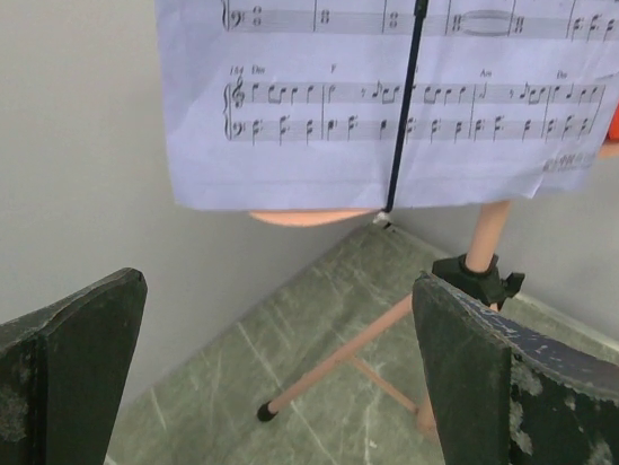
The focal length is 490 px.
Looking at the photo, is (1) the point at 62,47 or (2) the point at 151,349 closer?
(1) the point at 62,47

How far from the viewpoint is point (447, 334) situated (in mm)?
116

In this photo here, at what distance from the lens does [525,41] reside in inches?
7.79

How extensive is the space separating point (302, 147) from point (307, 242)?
0.585m

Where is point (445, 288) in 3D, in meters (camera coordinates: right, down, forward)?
(0.035, 0.014, 0.125)

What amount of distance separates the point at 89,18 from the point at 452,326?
401 millimetres

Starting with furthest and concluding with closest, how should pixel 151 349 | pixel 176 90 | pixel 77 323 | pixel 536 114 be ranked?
pixel 151 349 → pixel 536 114 → pixel 176 90 → pixel 77 323

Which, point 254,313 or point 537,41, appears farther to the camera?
point 254,313

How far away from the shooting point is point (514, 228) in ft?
2.525

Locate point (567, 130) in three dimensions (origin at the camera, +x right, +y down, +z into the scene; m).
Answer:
(0.116, -0.046, 0.219)

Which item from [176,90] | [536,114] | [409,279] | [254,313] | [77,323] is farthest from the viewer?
[409,279]

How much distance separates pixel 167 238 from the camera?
55.4 centimetres

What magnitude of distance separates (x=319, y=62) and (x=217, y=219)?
1.436 feet

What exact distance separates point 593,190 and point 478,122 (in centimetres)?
54.8

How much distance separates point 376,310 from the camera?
0.736 metres

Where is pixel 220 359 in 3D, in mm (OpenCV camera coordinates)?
(-121, 172, 661)

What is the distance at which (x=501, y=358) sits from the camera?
8.7 cm

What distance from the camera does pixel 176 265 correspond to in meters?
0.582

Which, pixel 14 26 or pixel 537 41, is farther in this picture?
pixel 14 26

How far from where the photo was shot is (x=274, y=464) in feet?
1.823

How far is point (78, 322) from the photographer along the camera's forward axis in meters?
0.103

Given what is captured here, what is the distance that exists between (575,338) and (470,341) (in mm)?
711

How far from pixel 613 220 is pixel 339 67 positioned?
0.620 m
